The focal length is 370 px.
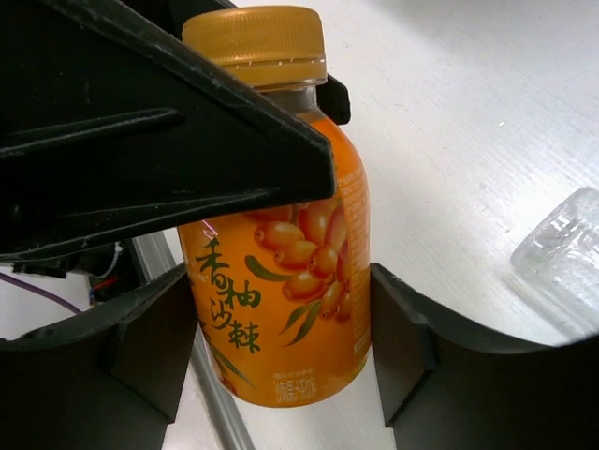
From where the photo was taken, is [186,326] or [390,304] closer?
[186,326]

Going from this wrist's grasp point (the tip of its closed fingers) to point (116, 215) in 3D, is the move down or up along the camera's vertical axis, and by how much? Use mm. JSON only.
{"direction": "up", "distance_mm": 21}

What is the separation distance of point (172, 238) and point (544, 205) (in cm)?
40.7

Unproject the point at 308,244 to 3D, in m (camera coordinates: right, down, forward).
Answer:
(0.003, 0.004, 0.107)

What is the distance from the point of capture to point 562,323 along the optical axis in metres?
0.246

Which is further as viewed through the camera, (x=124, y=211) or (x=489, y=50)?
(x=489, y=50)

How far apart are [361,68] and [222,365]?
1.219 ft

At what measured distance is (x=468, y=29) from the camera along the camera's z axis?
33.6 cm

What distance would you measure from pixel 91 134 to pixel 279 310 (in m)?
0.070

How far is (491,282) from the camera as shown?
275 millimetres

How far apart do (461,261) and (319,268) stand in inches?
8.47

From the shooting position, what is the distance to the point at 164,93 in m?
0.085

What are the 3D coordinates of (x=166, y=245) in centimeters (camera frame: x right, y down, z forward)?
(-17.6, 1.9, 48.2)

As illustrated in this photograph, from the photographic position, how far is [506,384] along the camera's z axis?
0.031 m

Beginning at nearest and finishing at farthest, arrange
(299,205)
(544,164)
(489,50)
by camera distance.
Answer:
(299,205), (544,164), (489,50)

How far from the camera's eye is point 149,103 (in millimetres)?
86

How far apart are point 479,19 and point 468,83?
0.066m

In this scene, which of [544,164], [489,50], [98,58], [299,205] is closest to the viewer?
[98,58]

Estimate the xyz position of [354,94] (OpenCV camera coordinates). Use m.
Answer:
(0.057, -0.144, 0.386)

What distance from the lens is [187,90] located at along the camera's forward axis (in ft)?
0.279

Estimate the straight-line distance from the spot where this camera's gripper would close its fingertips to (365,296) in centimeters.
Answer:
3.6

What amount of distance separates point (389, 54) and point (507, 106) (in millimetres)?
134

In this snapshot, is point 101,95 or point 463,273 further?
point 463,273

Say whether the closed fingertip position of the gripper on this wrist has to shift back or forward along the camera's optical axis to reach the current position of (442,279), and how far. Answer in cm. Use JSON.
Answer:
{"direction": "forward", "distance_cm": 14.5}

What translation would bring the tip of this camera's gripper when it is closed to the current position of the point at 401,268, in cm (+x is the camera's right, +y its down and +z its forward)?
(9.3, 1.6, 16.4)

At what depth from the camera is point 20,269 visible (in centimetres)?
39.9

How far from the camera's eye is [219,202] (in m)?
0.096
